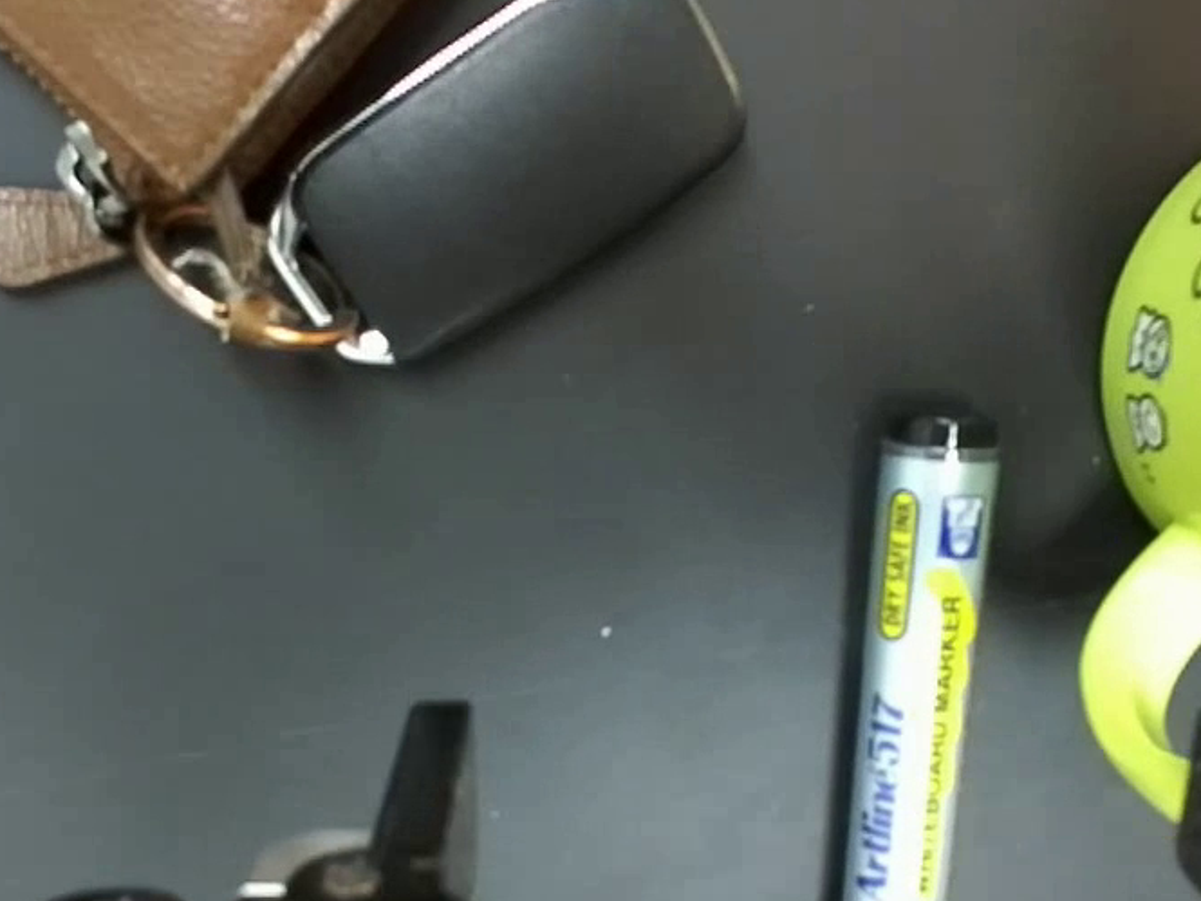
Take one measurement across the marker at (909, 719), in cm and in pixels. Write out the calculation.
Physical size ≈ 1.7 cm
Opposite edges: (857, 715), (965, 725)
Size in pixels = √((965 - 857)² + (725 - 715)²) = 108 px
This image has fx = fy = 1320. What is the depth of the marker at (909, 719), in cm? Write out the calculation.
Depth = focal length × physical size / size in pixels = 1320 × 1.7 / 108 = 20.8 cm
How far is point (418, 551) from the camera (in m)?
0.22
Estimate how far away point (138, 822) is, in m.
0.23
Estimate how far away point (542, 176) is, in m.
0.20
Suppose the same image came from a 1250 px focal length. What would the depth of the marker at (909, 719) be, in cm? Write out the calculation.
Depth = focal length × physical size / size in pixels = 1250 × 1.7 / 108 = 19.7 cm
